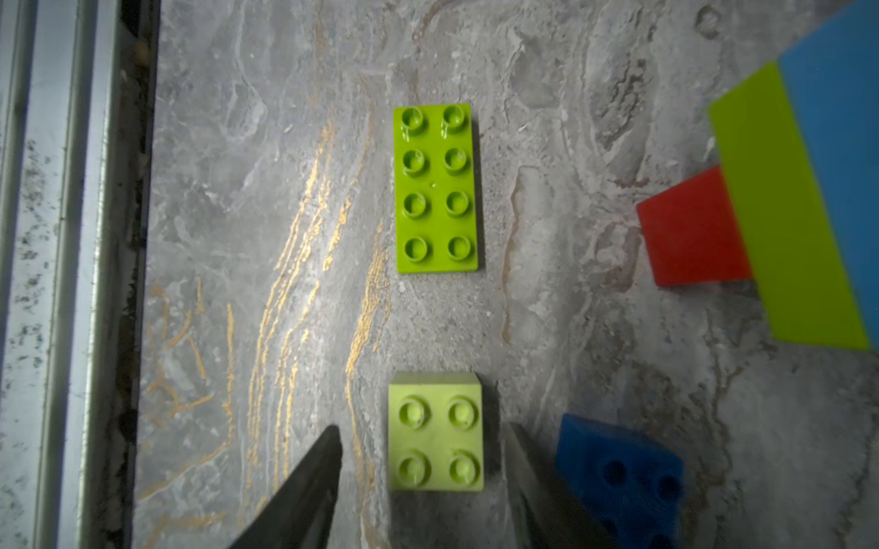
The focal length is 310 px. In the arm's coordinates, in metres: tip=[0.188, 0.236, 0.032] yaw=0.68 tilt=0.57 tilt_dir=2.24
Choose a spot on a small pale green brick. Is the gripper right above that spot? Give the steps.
Small pale green brick: at (436, 442)
Going straight down, the gripper lands at: (427, 432)
Error right in the image ≈ 0.002 m
Error up in the image ≈ -0.003 m
Image right, in the arm's axes = (cos(yaw), sin(yaw)) = (cos(0.68), sin(0.68)) = (0.778, 0.629)
Image up, in the arm's axes = (-sin(yaw), cos(yaw)) = (-0.629, 0.778)
Move = error right × image right + error up × image up = 0.002 × (0.778, 0.629) + (-0.003) × (-0.629, 0.778) = (0.003, -0.001) m
Goal = tip + move = (0.188, 0.236) + (0.003, -0.001) = (0.191, 0.235) m
Distance to move = √(0.003² + (-0.001)²) = 0.003 m
Lined up (within 0.02 m)? 0.003 < 0.02, so yes
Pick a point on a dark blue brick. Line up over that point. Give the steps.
Dark blue brick: at (623, 479)
Going straight down, the gripper lands at: (427, 432)
Error right in the image ≈ 0.061 m
Error up in the image ≈ -0.010 m
Image right, in the arm's axes = (cos(yaw), sin(yaw)) = (cos(0.68), sin(0.68)) = (0.778, 0.629)
Image up, in the arm's axes = (-sin(yaw), cos(yaw)) = (-0.629, 0.778)
Move = error right × image right + error up × image up = 0.061 × (0.778, 0.629) + (-0.010) × (-0.629, 0.778) = (0.054, 0.031) m
Goal = tip + move = (0.188, 0.236) + (0.054, 0.031) = (0.242, 0.267) m
Distance to move = √(0.054² + 0.031²) = 0.062 m
Already lined up (within 0.02 m)? 0.062 ≥ 0.02, so no
